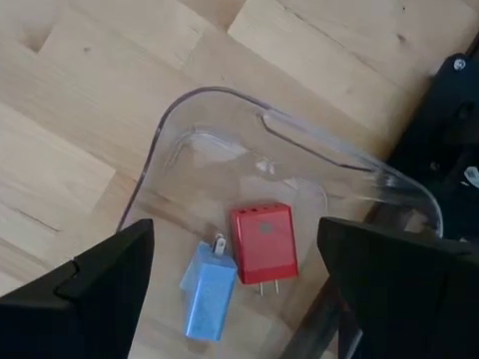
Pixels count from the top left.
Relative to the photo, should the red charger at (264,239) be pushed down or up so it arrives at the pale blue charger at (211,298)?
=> down
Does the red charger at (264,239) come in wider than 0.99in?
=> yes
